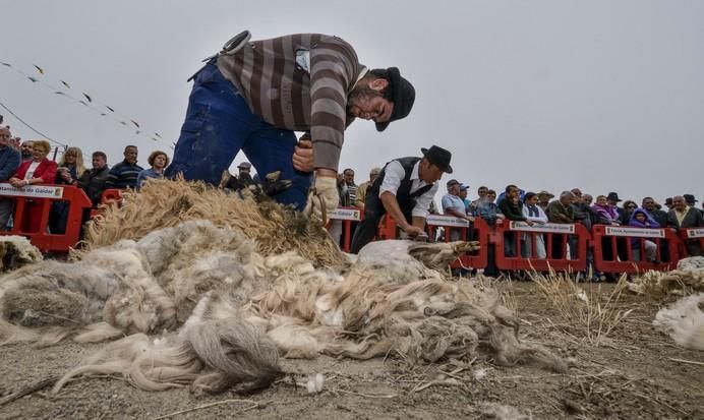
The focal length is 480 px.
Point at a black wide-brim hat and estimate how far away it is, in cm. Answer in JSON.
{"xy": [399, 98], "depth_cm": 227.5}
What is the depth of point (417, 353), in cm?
117.7
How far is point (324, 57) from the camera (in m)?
1.985
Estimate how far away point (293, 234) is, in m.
1.762
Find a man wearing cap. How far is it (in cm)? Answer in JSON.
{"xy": [285, 107], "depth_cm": 212.1}
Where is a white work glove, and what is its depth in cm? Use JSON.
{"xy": [323, 198], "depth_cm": 181.8}
